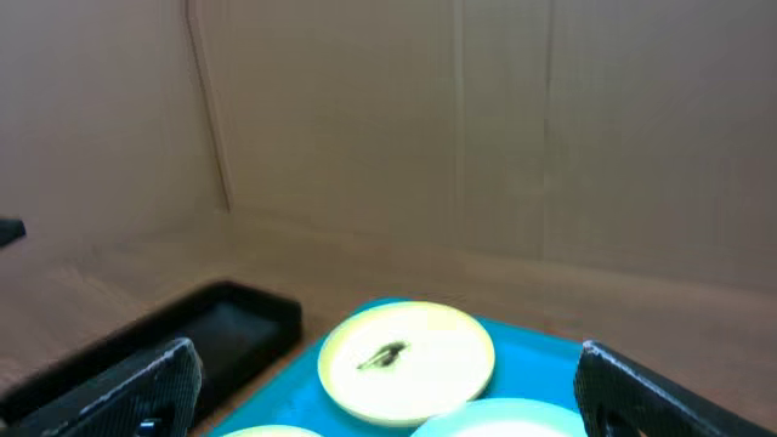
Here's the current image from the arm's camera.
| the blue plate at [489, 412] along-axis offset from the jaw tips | 16.0cm |
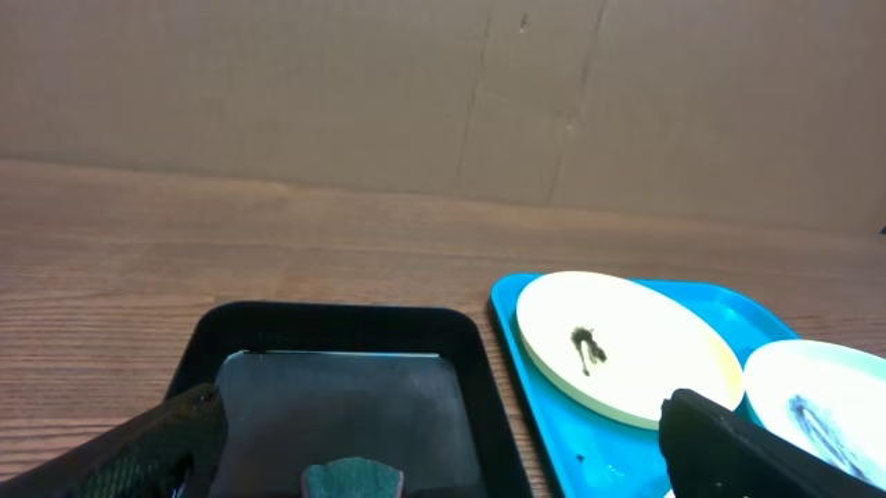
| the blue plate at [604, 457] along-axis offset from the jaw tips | 13.3cm |
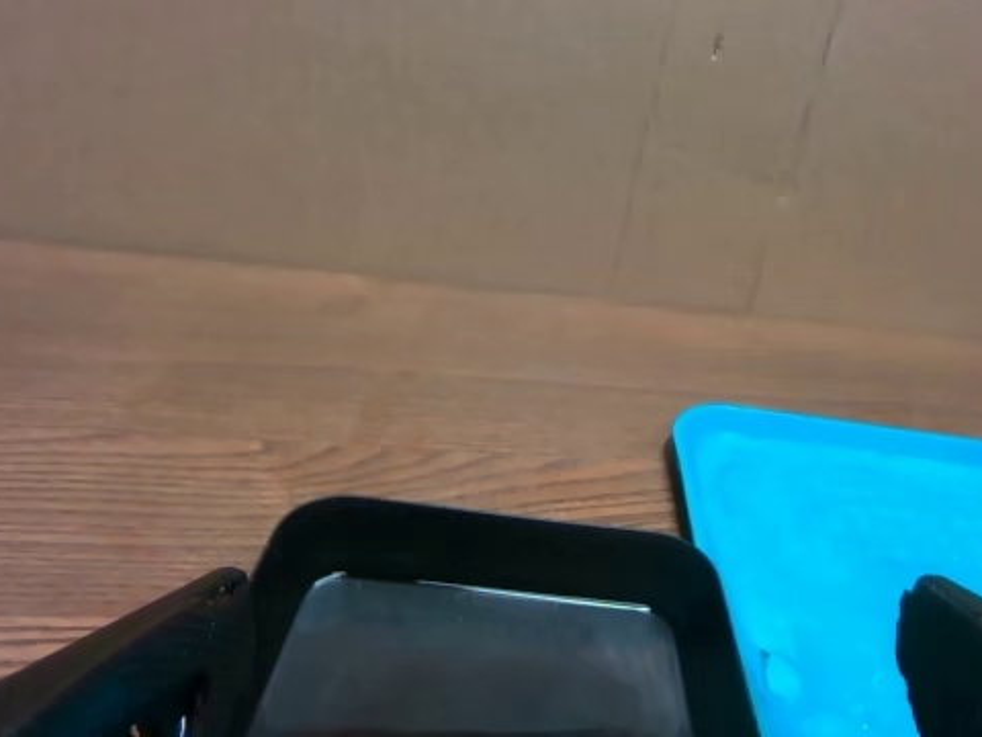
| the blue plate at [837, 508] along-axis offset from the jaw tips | 25.8cm |
